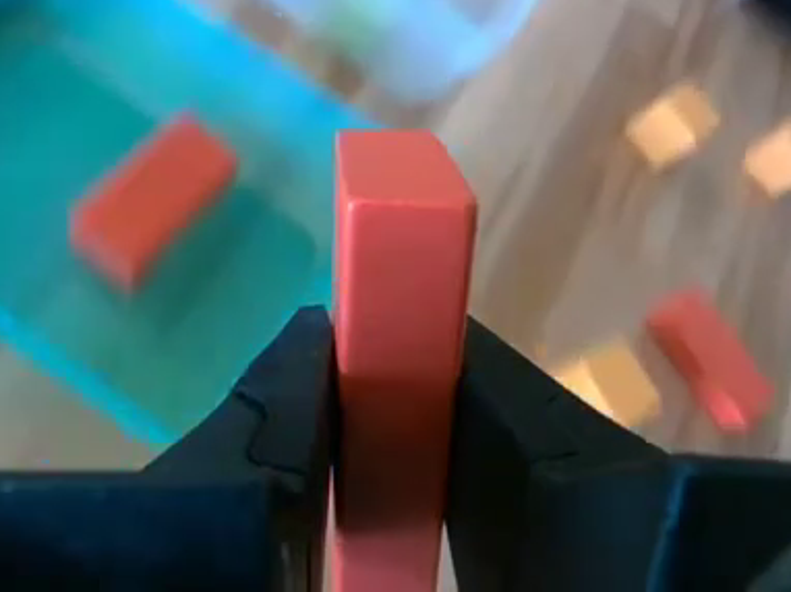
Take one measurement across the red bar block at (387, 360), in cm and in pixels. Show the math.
Real size ≈ 1.5 cm
Edge pixels: (332, 359), (460, 362)
Apparent size = √((460 - 332)² + (362 - 359)²) = 128 px
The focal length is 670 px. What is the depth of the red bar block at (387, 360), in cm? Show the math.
Depth = focal length · real size / apparent size = 670 · 1.5 / 128 = 7.9 cm
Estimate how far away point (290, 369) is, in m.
0.081
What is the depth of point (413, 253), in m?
0.075
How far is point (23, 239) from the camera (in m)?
0.250
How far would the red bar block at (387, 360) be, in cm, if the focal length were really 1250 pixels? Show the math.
Depth = focal length · real size / apparent size = 1250 · 1.5 / 128 = 14.6 cm
